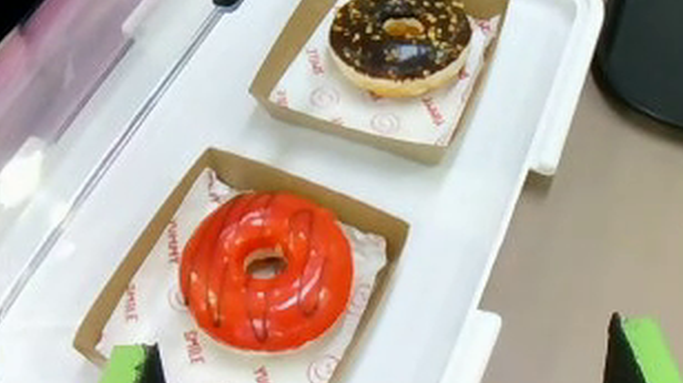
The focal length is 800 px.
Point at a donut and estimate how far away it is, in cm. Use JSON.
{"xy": [267, 264], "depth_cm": 42.6}
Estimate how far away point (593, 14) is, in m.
0.542
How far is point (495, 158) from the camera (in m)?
0.490
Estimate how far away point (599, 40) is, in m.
0.544
